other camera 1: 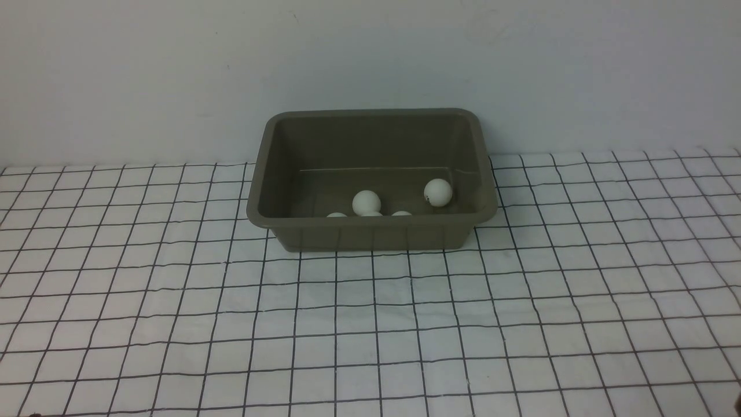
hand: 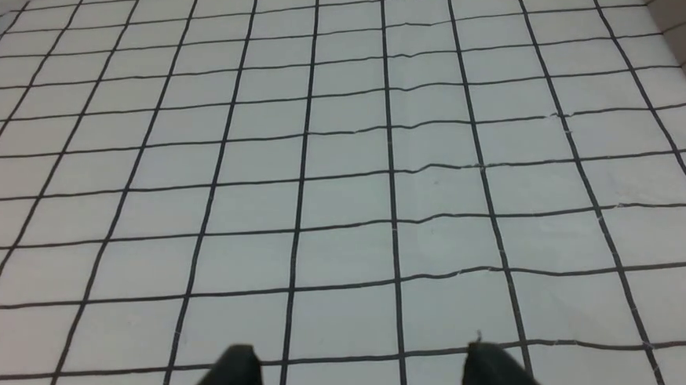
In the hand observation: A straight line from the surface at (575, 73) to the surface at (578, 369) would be 21.8 centimetres long.
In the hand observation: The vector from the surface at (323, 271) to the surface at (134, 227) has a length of 10.6 centimetres.
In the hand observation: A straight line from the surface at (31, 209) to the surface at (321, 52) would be 21.0 centimetres long.
